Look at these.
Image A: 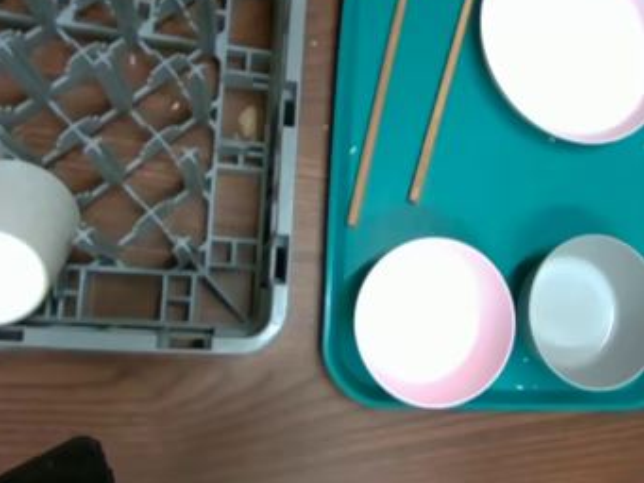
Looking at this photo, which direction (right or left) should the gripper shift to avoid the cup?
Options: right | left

right

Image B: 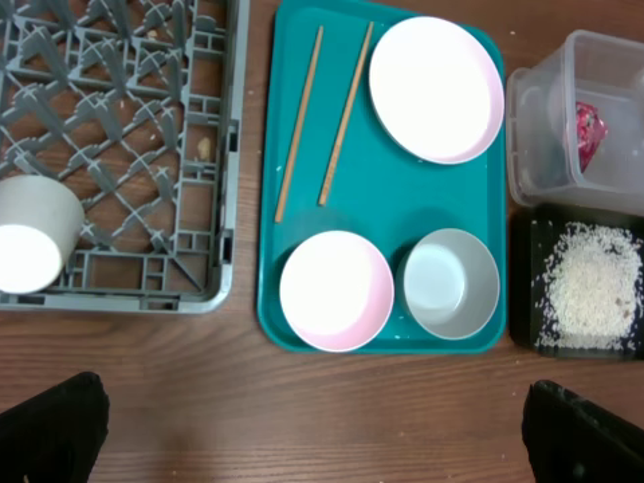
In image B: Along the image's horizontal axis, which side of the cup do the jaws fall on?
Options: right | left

right

